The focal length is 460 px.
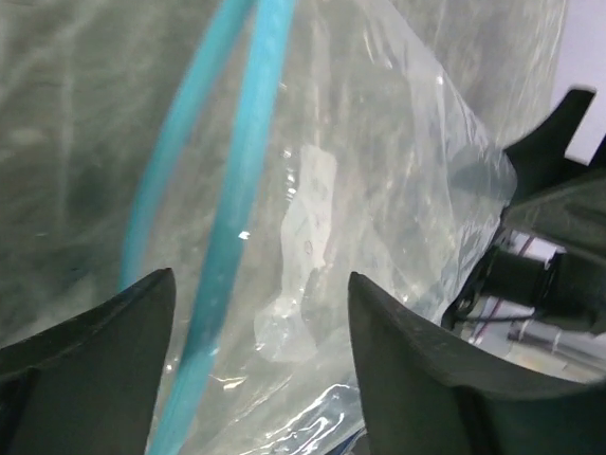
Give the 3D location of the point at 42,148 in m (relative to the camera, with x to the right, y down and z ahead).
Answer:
(-0.079, -0.024, 0.134)

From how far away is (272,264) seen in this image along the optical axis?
0.782 ft

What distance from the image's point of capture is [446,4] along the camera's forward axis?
0.337 m

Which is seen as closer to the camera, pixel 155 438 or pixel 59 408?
pixel 59 408

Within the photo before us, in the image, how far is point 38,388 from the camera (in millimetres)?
65

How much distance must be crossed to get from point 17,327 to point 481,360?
0.135 metres

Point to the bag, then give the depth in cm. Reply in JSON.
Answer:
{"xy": [382, 183], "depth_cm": 31.8}

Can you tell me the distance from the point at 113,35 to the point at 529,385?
0.148 metres

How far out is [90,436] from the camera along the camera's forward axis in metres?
0.084

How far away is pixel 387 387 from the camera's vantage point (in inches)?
3.87

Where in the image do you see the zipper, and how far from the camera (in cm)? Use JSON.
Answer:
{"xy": [244, 194], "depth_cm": 21.1}

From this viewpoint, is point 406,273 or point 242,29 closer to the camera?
point 242,29

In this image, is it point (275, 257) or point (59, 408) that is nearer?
point (59, 408)

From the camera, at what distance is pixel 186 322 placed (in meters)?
0.199

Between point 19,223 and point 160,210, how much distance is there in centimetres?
5.1

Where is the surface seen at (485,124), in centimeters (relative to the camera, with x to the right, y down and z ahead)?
(18.6, -10.5, 47.4)

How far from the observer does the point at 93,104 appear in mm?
143

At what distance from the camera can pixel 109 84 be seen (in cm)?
14.6

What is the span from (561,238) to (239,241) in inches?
7.76
